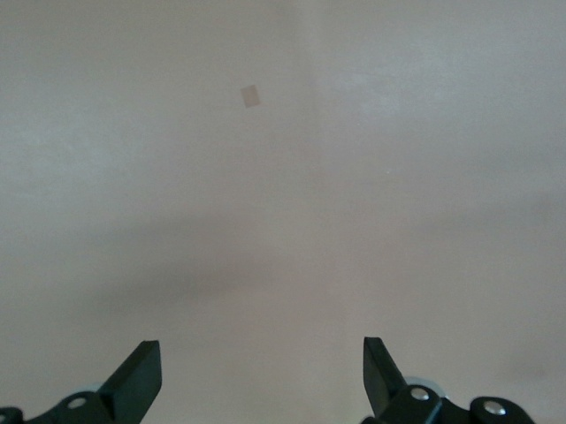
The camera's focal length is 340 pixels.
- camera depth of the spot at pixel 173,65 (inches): 20
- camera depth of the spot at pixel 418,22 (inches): 20
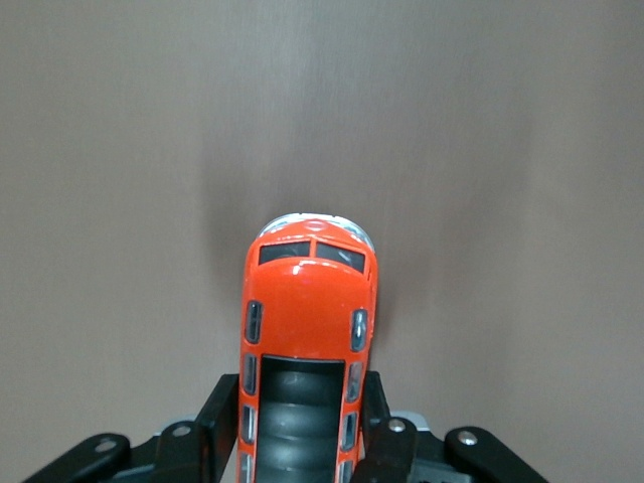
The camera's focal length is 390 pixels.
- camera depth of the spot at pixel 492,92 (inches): 6
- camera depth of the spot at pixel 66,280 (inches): 7
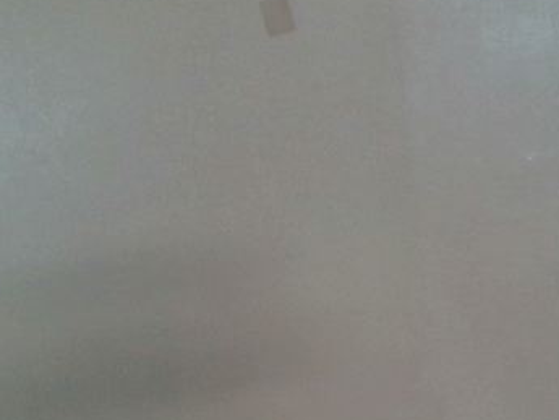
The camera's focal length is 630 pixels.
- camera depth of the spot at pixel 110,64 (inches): 22
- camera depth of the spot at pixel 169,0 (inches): 21
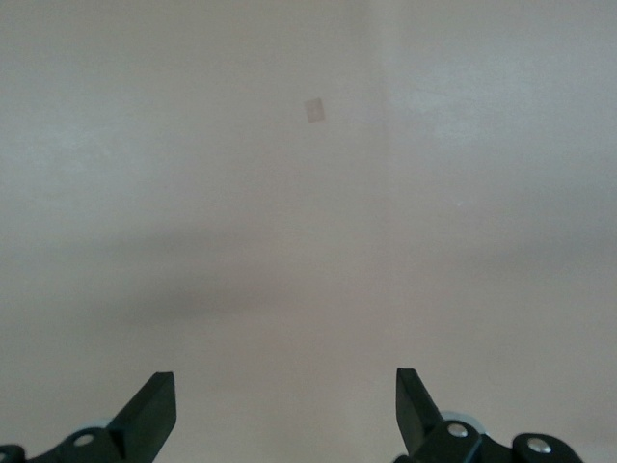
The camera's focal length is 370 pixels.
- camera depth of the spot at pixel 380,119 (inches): 20
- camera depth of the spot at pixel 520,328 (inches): 23
